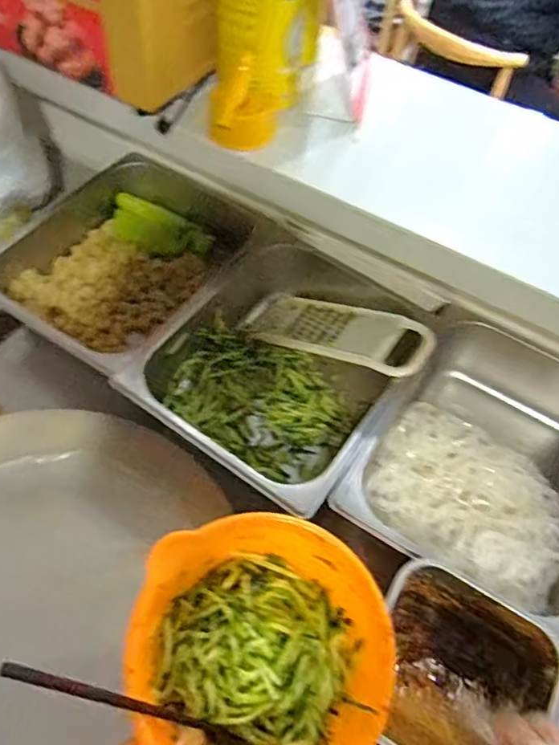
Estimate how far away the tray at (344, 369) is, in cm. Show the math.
Edges: (193, 298), (371, 429)
Real size ≈ 27.7 cm
Size in pixels = sqrt((371 - 193)^2 + (429 - 298)^2) = 221 px
Focal length ≈ 580 px
Depth = focal length * real size / size in pixels = 580 * 27.7 / 221 = 72.7 cm
